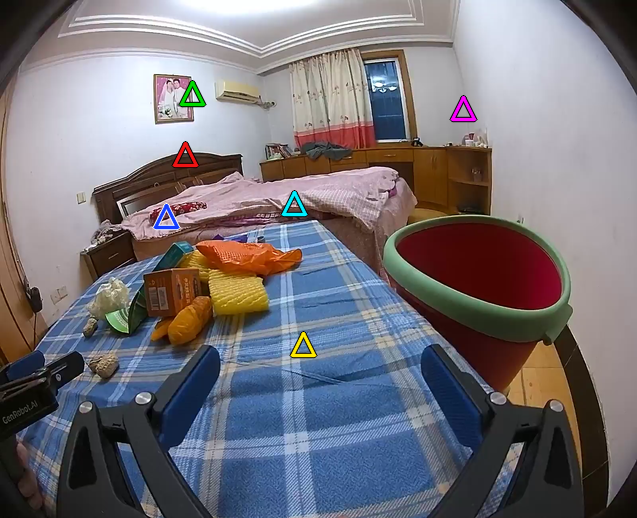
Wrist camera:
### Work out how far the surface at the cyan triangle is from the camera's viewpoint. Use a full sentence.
From where the picture was taken, the surface at the cyan triangle is about 94 centimeters away.

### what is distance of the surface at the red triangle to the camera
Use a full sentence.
Relative to the camera, the surface at the red triangle sits at a depth of 216 centimeters.

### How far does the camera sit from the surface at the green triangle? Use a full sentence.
The surface at the green triangle is at a depth of 204 centimeters.

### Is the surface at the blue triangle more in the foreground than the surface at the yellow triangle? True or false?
false

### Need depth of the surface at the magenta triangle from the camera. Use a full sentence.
The surface at the magenta triangle is at a depth of 224 centimeters.

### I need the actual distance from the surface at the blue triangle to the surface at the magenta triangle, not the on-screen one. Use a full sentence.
Between the surface at the blue triangle and the surface at the magenta triangle, the distance is 359 centimeters.

